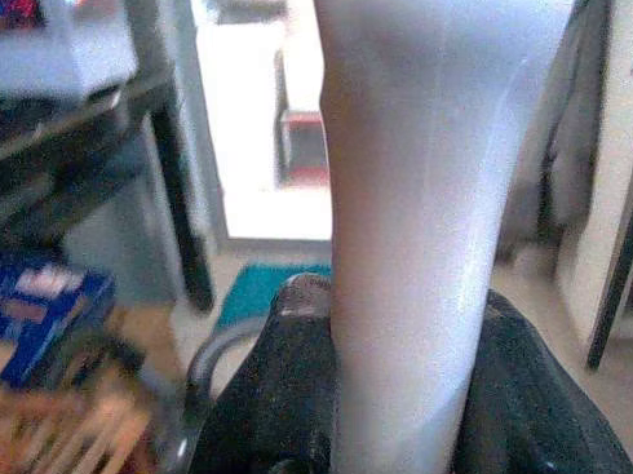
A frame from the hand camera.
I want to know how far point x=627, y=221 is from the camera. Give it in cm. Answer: Depth: 98.5 cm.
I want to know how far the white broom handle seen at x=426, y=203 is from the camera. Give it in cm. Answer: Depth: 5.9 cm.
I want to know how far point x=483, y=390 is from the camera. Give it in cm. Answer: Depth: 6.9 cm.
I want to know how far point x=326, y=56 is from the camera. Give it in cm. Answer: Depth: 6.0 cm.
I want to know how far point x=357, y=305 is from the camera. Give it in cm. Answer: Depth: 6.6 cm.
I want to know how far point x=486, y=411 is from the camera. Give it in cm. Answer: Depth: 6.8 cm.
